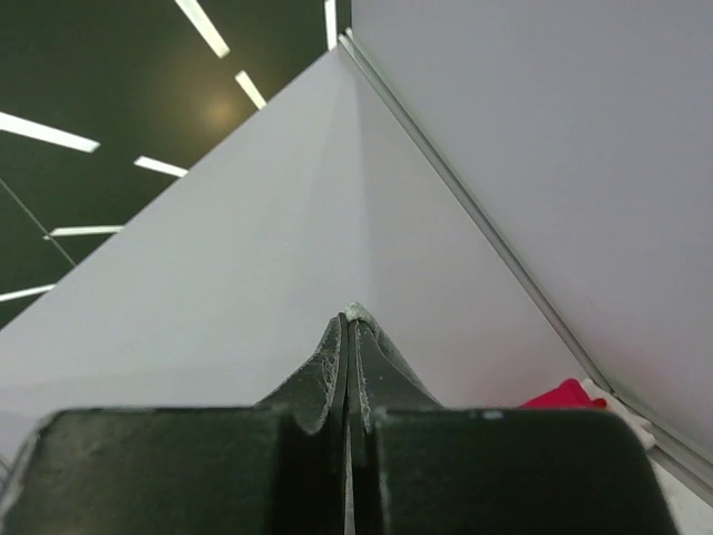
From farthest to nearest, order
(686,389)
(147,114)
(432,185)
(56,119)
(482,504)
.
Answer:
1. (147,114)
2. (56,119)
3. (432,185)
4. (686,389)
5. (482,504)

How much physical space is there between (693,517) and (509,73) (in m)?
0.665

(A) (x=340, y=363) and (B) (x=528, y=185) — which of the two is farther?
(B) (x=528, y=185)

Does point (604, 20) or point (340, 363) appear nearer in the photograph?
point (340, 363)

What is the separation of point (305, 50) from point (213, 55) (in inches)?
21.76

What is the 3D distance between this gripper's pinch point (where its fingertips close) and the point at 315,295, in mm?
808

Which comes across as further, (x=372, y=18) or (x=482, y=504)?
(x=372, y=18)

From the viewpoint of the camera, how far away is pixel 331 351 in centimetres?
11.0

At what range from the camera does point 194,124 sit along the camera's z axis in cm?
250.8

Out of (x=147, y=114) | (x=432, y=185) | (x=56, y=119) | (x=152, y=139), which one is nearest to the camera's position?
(x=432, y=185)

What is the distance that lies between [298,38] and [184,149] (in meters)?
0.949

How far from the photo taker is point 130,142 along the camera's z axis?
2361 mm

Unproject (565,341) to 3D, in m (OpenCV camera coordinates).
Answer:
(0.465, 0.161, 0.956)

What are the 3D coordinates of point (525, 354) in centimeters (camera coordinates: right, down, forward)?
(38.2, 19.3, 97.0)

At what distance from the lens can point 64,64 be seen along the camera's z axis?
5.913ft

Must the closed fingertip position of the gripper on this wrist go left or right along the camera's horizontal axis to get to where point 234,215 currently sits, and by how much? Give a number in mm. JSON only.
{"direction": "left", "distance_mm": 254}

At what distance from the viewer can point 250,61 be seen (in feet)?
7.630

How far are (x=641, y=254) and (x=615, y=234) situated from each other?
35 mm

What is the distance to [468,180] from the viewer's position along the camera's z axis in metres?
0.851

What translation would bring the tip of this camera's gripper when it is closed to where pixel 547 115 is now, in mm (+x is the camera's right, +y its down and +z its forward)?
(209, -185, 315)

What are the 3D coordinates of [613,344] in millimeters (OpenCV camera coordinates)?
(456, 134, 761)

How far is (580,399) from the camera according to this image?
2.739 feet

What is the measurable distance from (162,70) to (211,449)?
244.6 cm

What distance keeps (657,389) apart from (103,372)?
1097 millimetres

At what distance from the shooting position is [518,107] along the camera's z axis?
1.665ft

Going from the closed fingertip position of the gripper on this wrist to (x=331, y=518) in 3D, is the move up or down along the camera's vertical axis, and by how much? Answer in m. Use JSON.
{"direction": "down", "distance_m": 0.019}

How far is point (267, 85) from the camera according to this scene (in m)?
2.552
